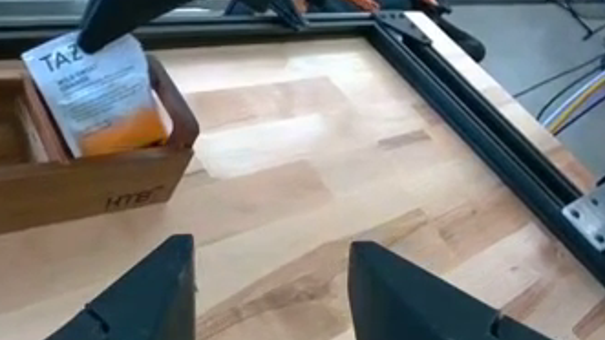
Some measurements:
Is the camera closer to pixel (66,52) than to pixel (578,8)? yes
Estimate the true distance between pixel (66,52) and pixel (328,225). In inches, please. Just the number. 8.7
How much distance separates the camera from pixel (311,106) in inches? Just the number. 21.4
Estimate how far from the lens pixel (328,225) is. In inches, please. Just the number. 17.5
